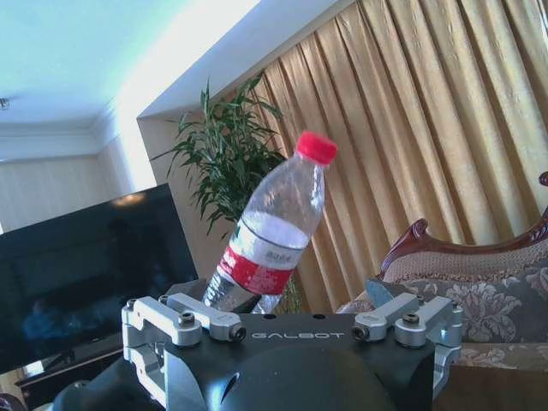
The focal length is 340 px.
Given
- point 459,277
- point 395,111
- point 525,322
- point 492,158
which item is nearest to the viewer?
point 525,322

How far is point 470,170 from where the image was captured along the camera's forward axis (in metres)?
2.002

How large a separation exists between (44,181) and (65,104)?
2.540 feet

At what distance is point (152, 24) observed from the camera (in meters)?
2.050

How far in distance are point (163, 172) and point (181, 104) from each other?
0.596 metres

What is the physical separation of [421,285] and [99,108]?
112.92 inches

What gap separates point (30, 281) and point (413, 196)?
8.742 ft

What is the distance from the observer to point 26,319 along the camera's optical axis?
2.249 metres

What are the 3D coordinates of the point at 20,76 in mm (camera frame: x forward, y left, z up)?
(2151, 1623, 847)

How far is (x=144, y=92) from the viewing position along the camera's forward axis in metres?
2.590

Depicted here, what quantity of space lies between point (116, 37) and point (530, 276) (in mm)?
2491

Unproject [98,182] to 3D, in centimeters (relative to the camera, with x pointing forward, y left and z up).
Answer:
(328.8, 170.2, 24.2)

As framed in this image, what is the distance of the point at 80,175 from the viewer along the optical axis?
3195 mm

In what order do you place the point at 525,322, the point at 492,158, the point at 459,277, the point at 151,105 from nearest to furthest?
the point at 525,322 → the point at 459,277 → the point at 492,158 → the point at 151,105

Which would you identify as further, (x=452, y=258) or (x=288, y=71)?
(x=288, y=71)

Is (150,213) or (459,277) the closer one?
(459,277)

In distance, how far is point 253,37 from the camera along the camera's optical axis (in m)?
2.140

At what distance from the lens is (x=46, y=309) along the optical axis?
2.285 meters

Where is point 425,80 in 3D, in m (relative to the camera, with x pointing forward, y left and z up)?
(2.074, -0.961, 0.793)

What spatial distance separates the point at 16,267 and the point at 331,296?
2.311 metres

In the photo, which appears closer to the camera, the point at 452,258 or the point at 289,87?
the point at 452,258

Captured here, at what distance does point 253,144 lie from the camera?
7.555ft

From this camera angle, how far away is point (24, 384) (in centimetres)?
214.4
